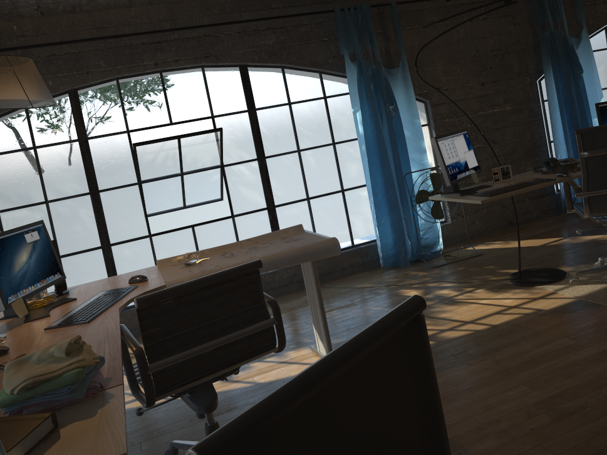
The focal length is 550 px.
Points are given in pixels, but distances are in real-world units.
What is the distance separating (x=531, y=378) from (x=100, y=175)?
58.0 ft

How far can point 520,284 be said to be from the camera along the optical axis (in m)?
3.82

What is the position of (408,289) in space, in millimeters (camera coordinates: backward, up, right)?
(-4242, -460, 793)

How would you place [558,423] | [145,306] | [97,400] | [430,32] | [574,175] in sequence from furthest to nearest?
1. [430,32]
2. [574,175]
3. [558,423]
4. [145,306]
5. [97,400]

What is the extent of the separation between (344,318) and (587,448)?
197 cm

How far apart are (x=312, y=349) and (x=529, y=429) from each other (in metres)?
1.44

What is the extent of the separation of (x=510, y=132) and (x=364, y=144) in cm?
164

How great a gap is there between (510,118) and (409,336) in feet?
16.6

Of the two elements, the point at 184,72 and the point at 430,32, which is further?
the point at 184,72

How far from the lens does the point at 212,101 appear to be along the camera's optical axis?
58.7 ft

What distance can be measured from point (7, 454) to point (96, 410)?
0.74ft

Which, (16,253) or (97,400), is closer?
(97,400)

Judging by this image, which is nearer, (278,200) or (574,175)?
(574,175)

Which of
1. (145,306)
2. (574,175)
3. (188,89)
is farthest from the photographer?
(188,89)

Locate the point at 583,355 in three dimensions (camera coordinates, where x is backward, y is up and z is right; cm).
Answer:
(-273, -61, 134)

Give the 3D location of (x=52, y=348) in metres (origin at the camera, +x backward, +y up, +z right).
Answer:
(-1.53, -0.32, -0.68)

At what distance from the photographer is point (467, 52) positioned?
5.16m

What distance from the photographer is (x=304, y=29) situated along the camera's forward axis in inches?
181

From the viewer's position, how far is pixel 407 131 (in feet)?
16.0

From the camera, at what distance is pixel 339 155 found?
51.8 feet

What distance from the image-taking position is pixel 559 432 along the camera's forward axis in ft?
7.20

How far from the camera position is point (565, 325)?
3.09 m

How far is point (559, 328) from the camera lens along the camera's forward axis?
10.1ft
